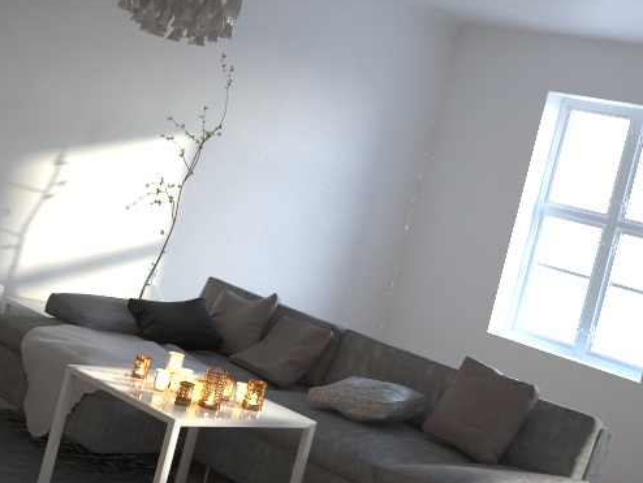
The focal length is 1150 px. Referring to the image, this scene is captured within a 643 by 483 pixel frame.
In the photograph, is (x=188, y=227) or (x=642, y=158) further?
(x=642, y=158)

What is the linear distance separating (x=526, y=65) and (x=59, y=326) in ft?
13.0

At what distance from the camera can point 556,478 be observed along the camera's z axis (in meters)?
4.67

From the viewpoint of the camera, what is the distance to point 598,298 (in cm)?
759

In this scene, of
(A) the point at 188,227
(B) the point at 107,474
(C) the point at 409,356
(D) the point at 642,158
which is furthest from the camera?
(D) the point at 642,158

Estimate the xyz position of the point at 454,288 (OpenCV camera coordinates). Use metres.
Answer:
(0.95, 0.33, 8.16)

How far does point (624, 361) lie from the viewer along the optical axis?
24.4ft

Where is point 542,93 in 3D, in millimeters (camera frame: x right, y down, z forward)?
(1522, -1024, 7859)

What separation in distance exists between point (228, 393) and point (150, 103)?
2647 millimetres

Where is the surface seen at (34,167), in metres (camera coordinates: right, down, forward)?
(-1.53, -0.40, 6.27)

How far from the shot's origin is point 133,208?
6.78 m

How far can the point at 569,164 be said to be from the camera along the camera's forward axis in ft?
26.0

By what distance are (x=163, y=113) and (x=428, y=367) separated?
239cm

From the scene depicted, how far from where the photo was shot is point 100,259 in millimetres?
6694

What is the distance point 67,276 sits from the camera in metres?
6.56

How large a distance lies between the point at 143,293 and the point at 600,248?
3.07 meters

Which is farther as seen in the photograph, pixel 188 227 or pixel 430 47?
pixel 430 47

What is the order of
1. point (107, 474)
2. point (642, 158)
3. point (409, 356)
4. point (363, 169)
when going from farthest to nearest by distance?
point (363, 169), point (642, 158), point (409, 356), point (107, 474)

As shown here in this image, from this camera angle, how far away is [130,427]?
4999 millimetres

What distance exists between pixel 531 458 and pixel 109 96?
315 cm

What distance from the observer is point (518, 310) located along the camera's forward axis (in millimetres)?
8032

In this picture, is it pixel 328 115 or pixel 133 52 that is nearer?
pixel 133 52

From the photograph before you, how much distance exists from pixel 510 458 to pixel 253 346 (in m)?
1.55
